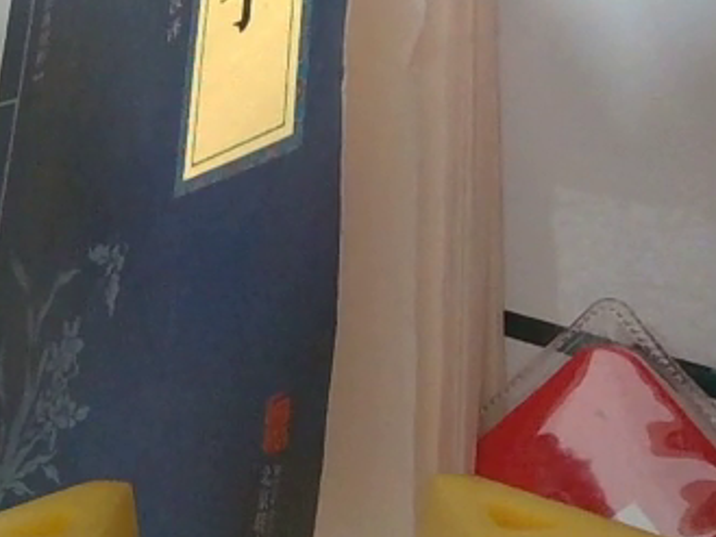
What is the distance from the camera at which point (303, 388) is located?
111 millimetres

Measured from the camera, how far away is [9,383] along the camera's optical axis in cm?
17.7

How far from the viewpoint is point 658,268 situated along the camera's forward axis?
13.2 centimetres

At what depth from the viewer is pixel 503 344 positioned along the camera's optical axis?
13.9 centimetres

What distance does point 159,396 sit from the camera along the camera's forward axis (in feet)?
0.439

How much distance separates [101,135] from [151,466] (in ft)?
0.237

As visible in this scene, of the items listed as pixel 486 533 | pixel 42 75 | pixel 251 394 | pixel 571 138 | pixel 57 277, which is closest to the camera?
pixel 486 533

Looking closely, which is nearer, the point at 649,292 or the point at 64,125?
the point at 649,292

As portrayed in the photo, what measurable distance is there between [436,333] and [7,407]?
10.1 centimetres

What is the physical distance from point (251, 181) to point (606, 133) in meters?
0.057

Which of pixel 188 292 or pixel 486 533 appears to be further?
pixel 188 292

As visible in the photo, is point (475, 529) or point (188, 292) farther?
point (188, 292)

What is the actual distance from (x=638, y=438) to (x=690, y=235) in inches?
1.20

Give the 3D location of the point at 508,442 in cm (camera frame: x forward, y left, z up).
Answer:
(12.9, -2.1, -2.5)

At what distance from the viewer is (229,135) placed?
0.136 meters

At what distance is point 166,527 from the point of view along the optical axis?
0.407ft

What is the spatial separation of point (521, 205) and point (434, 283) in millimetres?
28

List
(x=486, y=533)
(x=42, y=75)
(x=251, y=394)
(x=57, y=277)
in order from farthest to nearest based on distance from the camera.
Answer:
(x=42, y=75) > (x=57, y=277) > (x=251, y=394) > (x=486, y=533)

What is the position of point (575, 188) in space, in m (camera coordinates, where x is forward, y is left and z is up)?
(0.140, -0.034, 0.013)

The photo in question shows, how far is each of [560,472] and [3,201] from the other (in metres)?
0.144

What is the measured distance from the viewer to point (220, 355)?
0.407 ft

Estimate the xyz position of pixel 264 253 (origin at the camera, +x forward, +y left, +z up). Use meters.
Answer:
(0.122, 0.013, 0.002)

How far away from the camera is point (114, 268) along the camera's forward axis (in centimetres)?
15.5
